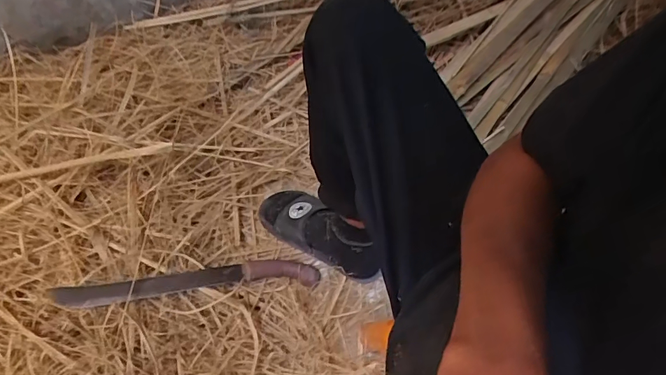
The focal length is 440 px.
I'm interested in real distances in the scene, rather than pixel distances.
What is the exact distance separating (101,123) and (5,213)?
0.709 ft

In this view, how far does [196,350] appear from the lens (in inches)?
27.25

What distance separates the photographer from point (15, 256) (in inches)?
27.46

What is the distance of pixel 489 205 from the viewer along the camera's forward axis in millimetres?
330

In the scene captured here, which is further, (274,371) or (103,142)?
(103,142)

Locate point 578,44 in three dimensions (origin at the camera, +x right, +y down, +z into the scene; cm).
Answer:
(55.4, -32.3, 98.7)

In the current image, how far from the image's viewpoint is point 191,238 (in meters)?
0.76

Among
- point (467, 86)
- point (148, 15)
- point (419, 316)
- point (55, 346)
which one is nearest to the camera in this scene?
point (419, 316)

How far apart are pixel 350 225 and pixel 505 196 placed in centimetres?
36.7

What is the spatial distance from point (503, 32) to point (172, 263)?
866 mm

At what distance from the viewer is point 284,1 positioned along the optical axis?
1.10 metres

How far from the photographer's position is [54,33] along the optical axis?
1.02 meters

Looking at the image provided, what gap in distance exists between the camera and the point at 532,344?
22.9 centimetres

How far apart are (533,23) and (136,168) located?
2.962 feet

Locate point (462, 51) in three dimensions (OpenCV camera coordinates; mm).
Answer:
(299, -313, 1007)

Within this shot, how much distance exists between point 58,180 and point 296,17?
2.153ft

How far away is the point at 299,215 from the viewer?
2.587 feet

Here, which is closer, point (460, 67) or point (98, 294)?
point (98, 294)

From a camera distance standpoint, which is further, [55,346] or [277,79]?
[277,79]

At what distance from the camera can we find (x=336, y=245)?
720mm

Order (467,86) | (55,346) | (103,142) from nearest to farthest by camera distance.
(55,346) → (103,142) → (467,86)

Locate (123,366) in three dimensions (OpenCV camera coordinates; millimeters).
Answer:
(-309, 264, 644)

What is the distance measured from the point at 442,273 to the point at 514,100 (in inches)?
25.04
